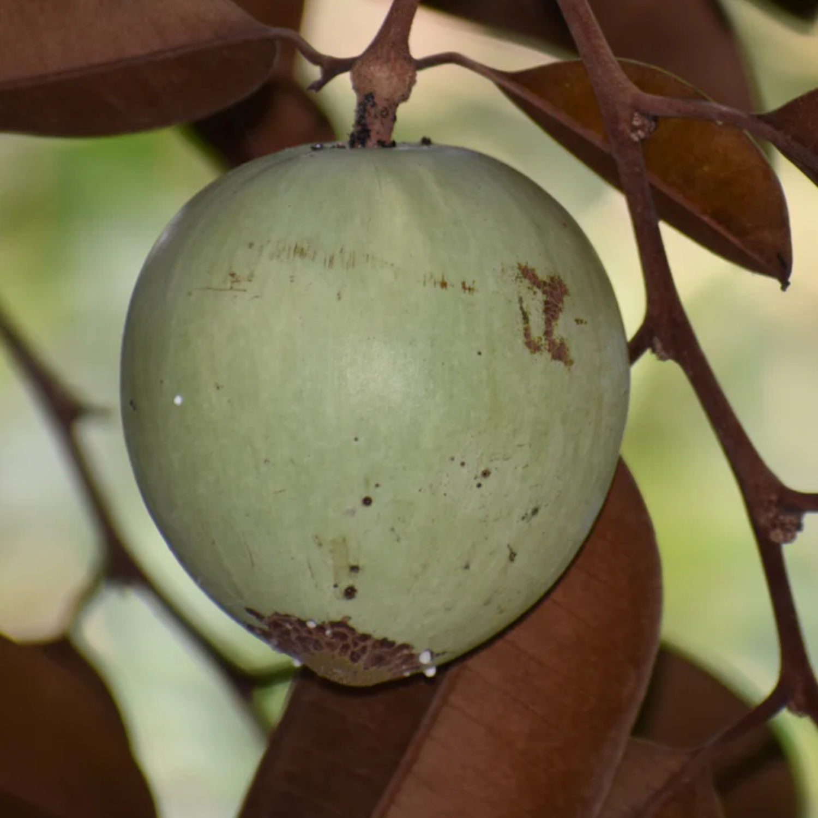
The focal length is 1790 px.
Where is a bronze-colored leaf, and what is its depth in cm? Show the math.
Pixel: (677, 164)
Edges: (529, 68), (792, 255)
Apparent span = sqrt((792 - 529)^2 + (255 - 68)^2) = 323 px
Actual span ≈ 5.1 cm
Distance from the camera = focal length * actual span / apparent span = 1790 * 5.1 / 323 = 28.3 cm
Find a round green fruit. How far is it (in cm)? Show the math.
Pixel: (376, 398)
Edges: (367, 153), (384, 680)
Apparent span = sqrt((384 - 367)^2 + (680 - 153)^2) = 527 px
Actual span ≈ 7.0 cm
Distance from the camera = focal length * actual span / apparent span = 1790 * 7.0 / 527 = 23.8 cm
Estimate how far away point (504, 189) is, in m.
0.248
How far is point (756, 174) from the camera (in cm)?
27.9
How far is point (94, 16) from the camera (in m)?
0.272
